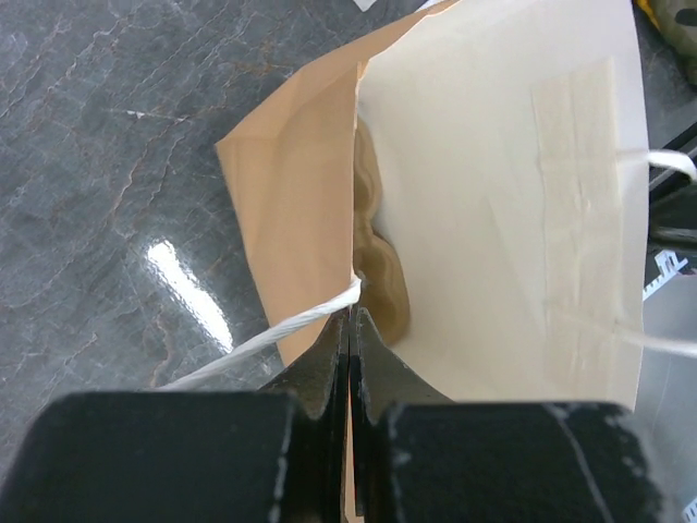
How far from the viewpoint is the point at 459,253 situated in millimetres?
257

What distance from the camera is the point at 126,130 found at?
0.344m

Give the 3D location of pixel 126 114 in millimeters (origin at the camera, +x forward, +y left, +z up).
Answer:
(342, 184, 120)

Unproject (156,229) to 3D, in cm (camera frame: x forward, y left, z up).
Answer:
(36.1, 16.9, 2.9)

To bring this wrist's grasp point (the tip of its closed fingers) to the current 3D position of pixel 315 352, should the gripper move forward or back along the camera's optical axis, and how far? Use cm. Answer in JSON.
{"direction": "back", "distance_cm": 4.7}

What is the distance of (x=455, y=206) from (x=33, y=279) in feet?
1.095

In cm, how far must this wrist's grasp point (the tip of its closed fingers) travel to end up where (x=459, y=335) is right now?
13.0

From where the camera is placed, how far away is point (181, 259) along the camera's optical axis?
37.1 centimetres

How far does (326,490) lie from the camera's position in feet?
0.204

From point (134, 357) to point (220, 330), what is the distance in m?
0.076

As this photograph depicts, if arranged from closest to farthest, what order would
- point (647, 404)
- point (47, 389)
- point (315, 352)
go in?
point (315, 352) → point (47, 389) → point (647, 404)

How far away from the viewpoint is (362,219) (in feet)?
0.922

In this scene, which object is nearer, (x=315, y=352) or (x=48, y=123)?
(x=315, y=352)

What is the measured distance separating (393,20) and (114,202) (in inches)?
11.62

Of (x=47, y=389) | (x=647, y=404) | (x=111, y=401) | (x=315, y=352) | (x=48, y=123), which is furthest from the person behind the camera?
(x=647, y=404)

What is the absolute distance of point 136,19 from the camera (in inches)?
13.14

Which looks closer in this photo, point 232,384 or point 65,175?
point 65,175

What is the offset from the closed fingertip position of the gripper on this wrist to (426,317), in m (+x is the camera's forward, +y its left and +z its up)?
(0.125, -0.047, -0.016)

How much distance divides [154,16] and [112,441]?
0.397 meters

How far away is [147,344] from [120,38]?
9.92 inches

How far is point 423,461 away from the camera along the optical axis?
0.101 ft

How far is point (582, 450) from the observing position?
1.23 inches

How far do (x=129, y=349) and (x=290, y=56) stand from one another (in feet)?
0.958

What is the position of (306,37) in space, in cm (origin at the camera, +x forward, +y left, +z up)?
(37.3, 4.2, 19.8)

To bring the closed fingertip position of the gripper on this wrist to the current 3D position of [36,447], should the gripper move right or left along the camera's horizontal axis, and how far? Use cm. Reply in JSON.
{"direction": "left", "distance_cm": 2.2}

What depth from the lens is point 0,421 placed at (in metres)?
0.349
